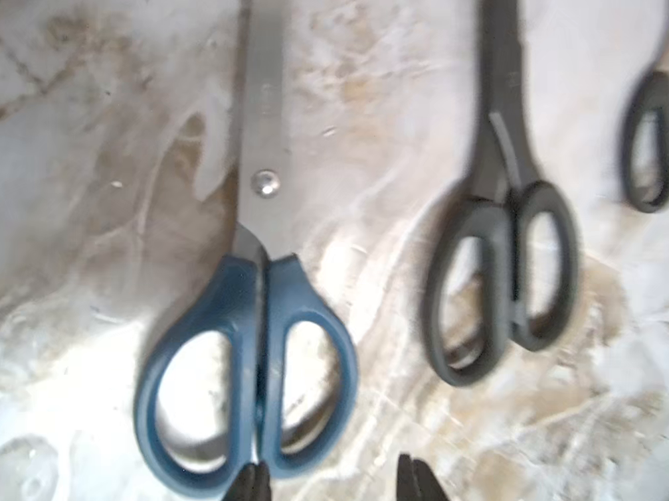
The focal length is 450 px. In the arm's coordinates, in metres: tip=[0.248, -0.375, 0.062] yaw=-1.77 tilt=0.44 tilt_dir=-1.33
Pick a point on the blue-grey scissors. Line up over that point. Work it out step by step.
Blue-grey scissors: at (258, 296)
Going straight down, the gripper lands at: (284, 373)
Error right in the image ≈ -0.006 m
Error up in the image ≈ 0.022 m
Image right, in the arm's axes = (cos(yaw), sin(yaw)) = (cos(-1.77), sin(-1.77)) = (-0.198, -0.980)
Image up, in the arm's axes = (-sin(yaw), cos(yaw)) = (0.980, -0.198)
Move = error right × image right + error up × image up = -0.006 × (-0.198, -0.980) + 0.022 × (0.980, -0.198) = (0.023, 0.002) m
Goal = tip + move = (0.248, -0.375) + (0.023, 0.002) = (0.271, -0.373) m
Distance to move = √(0.023² + 0.002²) = 0.023 m
Already lined up (within 0.02 m)? 0.023 ≥ 0.02, so no
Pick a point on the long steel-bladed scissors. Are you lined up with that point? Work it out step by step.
Long steel-bladed scissors: at (511, 196)
Going straight down, the gripper lands at: (284, 373)
Error right in the image ≈ 0.079 m
Error up in the image ≈ 0.042 m
Image right, in the arm's axes = (cos(yaw), sin(yaw)) = (cos(-1.77), sin(-1.77)) = (-0.198, -0.980)
Image up, in the arm's axes = (-sin(yaw), cos(yaw)) = (0.980, -0.198)
Move = error right × image right + error up × image up = 0.079 × (-0.198, -0.980) + 0.042 × (0.980, -0.198) = (0.026, -0.086) m
Goal = tip + move = (0.248, -0.375) + (0.026, -0.086) = (0.274, -0.461) m
Distance to move = √(0.026² + (-0.086)²) = 0.090 m
Lined up (within 0.02 m)? 0.090 ≥ 0.02, so no
